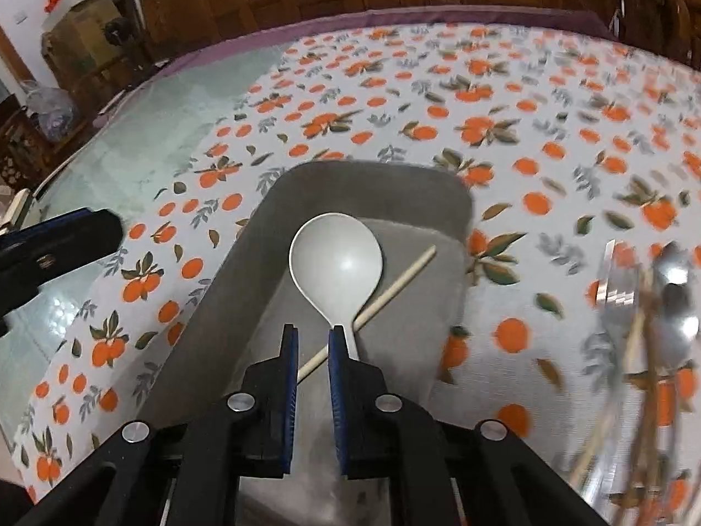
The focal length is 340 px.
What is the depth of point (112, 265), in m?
0.318
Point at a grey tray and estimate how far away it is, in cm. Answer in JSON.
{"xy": [299, 524], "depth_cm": 13.4}
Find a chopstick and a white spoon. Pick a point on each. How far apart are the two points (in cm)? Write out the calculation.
Chopstick: at (366, 315), depth ~ 19.3 cm
White spoon: at (335, 258), depth ~ 21.1 cm
Difference across the image ~ 3.7 cm
Depth difference = 21.1 - 19.3 = 1.8 cm
Distance = sqrt(difference across the image**2 + depth difference**2) = sqrt(3.7**2 + 1.8**2) = 4.1 cm
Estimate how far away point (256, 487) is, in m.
0.152
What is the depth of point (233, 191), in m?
0.320
